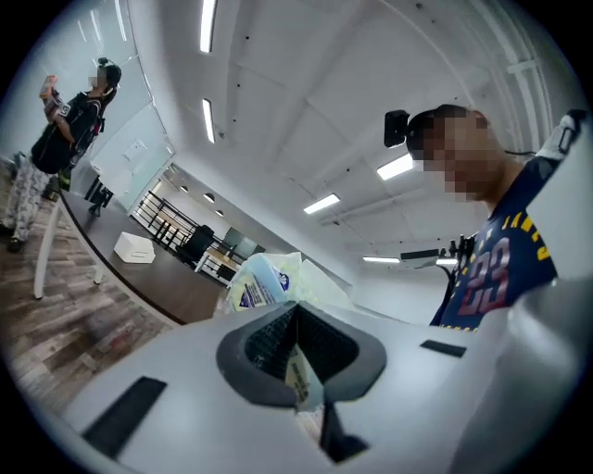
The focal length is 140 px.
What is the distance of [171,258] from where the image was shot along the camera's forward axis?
0.94 meters

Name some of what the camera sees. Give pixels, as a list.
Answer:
- packet [264,279]

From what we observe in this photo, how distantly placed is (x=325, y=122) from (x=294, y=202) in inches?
112.22

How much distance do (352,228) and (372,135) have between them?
2.81 m

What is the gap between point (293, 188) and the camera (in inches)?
168.95

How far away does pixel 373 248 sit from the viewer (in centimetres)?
447.7

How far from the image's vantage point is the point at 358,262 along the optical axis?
5.86 metres

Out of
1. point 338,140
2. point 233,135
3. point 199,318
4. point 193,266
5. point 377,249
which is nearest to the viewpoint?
point 199,318

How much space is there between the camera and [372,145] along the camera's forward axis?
2.06 m

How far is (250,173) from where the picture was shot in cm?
419.7

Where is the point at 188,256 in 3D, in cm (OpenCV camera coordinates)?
(-218.3, 45.8, 242.4)

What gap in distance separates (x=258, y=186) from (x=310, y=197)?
172.8cm

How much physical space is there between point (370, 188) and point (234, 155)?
409.2cm

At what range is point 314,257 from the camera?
4.96 meters

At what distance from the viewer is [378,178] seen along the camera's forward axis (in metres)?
2.54

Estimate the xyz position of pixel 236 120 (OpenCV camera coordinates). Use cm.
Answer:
(-154.3, -295.3, 288.8)

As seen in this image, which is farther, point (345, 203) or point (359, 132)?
point (345, 203)

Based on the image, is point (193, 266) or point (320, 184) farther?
point (320, 184)
